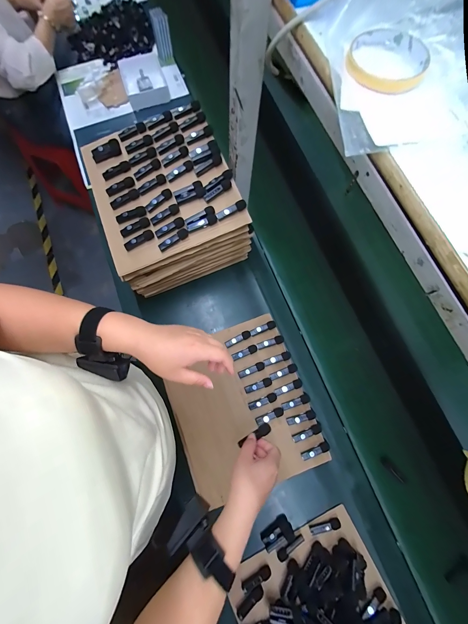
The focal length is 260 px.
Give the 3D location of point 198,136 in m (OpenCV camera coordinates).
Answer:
(-0.079, -0.386, 0.574)

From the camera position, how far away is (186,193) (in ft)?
1.78

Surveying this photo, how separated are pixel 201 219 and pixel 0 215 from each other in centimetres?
175.9

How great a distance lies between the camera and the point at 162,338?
1.123ft

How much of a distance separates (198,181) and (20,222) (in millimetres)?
1593

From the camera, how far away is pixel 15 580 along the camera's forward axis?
0.15 metres

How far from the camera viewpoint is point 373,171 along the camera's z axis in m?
0.27

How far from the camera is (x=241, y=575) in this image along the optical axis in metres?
0.53

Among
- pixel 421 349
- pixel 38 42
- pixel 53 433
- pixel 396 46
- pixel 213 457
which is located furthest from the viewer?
pixel 38 42

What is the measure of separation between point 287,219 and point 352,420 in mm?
557

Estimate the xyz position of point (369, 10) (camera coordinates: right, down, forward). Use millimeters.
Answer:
(152, -337, 291)

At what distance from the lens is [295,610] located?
505 millimetres

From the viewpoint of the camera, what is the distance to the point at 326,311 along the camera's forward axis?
79.3 cm

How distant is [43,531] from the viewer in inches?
6.94

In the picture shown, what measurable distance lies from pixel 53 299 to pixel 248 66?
0.43 meters

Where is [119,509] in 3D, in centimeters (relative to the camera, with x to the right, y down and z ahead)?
(-10.4, 18.0, 23.8)

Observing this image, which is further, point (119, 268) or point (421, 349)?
point (421, 349)

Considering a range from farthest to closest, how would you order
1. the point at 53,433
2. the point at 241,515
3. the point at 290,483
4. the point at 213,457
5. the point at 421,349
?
the point at 421,349 → the point at 290,483 → the point at 213,457 → the point at 241,515 → the point at 53,433

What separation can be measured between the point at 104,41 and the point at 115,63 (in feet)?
0.35

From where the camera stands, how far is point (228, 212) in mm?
531

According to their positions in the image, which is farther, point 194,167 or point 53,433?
point 194,167

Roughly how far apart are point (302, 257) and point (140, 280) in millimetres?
448
